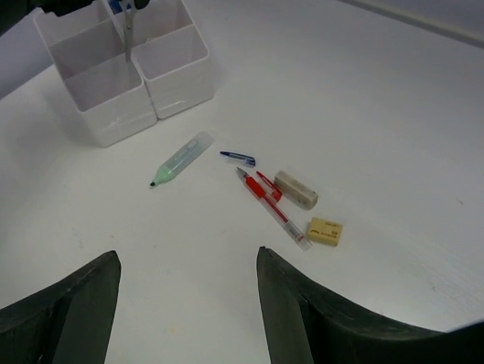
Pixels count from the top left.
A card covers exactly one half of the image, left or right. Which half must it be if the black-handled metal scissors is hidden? left
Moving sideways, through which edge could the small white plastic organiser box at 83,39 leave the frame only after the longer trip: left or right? right
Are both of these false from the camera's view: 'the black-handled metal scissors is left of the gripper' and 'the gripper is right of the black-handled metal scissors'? no
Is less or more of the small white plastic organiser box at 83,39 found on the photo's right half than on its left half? less
